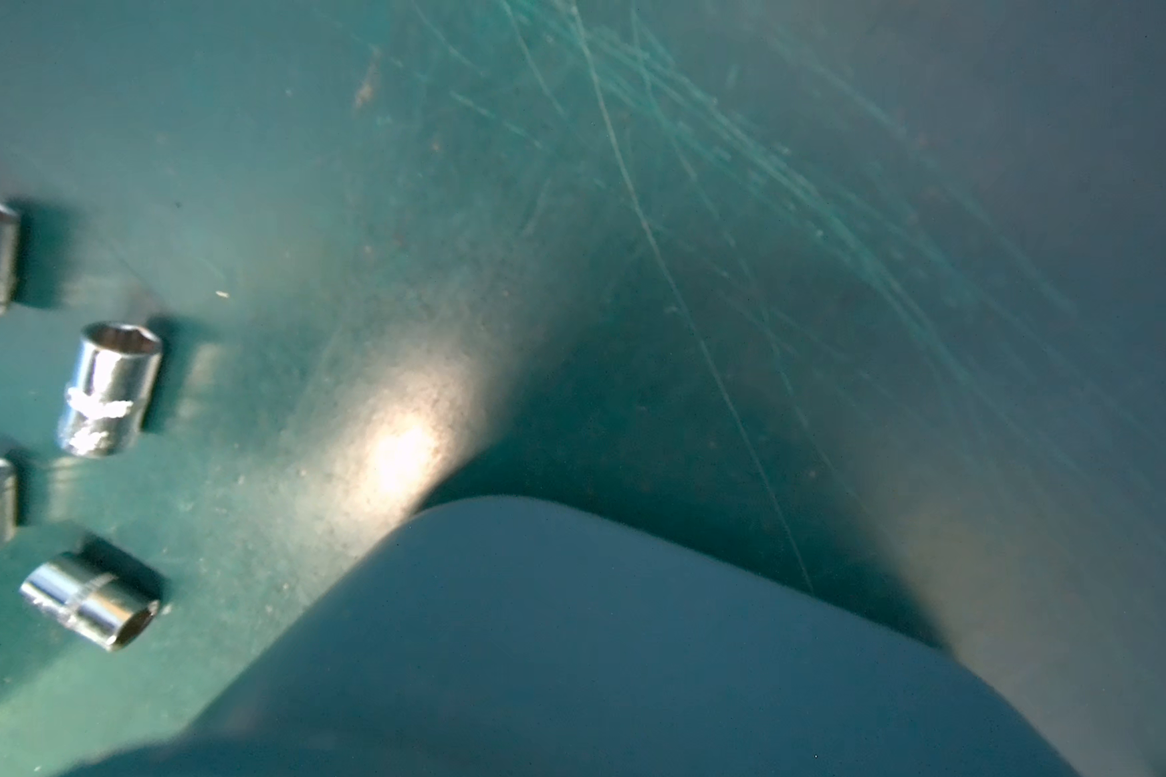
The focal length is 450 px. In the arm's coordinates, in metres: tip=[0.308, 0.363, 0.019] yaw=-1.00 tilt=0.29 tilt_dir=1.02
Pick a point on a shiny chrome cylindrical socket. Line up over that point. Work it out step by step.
Shiny chrome cylindrical socket: at (121, 352)
Going straight down, the gripper lands at: (557, 630)
Error right in the image ≈ -0.086 m
Error up in the image ≈ 0.056 m
Image right, in the arm's axes = (cos(yaw), sin(yaw)) = (cos(-1.00), sin(-1.00)) = (0.540, -0.841)
Image up, in the arm's axes = (-sin(yaw), cos(yaw)) = (0.841, 0.540)
Move = error right × image right + error up × image up = -0.086 × (0.540, -0.841) + 0.056 × (0.841, 0.540) = (0.001, 0.103) m
Target = tip + move = (0.308, 0.363) + (0.001, 0.103) = (0.309, 0.466) m
Length of the move = √(0.001² + 0.103²) = 0.103 m
Lined up before the move (within 0.02 m)? 0.103 ≥ 0.02, so no
